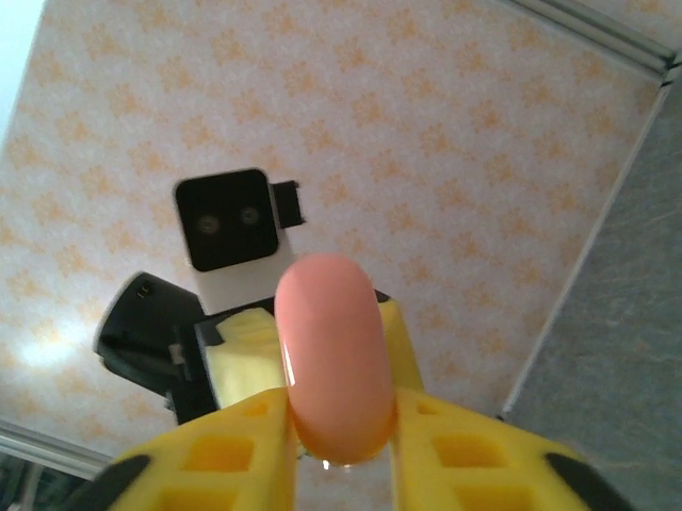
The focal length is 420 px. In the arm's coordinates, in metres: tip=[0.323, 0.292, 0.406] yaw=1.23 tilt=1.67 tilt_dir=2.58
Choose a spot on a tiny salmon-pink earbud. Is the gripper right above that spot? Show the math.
Tiny salmon-pink earbud: at (335, 351)
Where the gripper would land: right of the image
Error right in the image: about 0.016 m, after correcting for the viewing angle (in raw pixels, the point is left of the landing spot)
Error up in the image: about -0.010 m
Image right, in the arm's axes = (cos(yaw), sin(yaw)) = (cos(1.23), sin(1.23)) = (0.334, 0.942)
Image up, in the arm's axes = (-sin(yaw), cos(yaw)) = (-0.942, 0.334)
Move = error right * image right + error up * image up = 0.016 * (0.334, 0.942) + (-0.010) * (-0.942, 0.334) = (0.015, 0.012) m
New position = tip + move = (0.323, 0.292) + (0.015, 0.012) = (0.338, 0.304) m
Length of the move = sqrt(0.015^2 + 0.012^2) = 0.019 m
Lined up (within 0.02 m)? 0.019 < 0.02, so yes
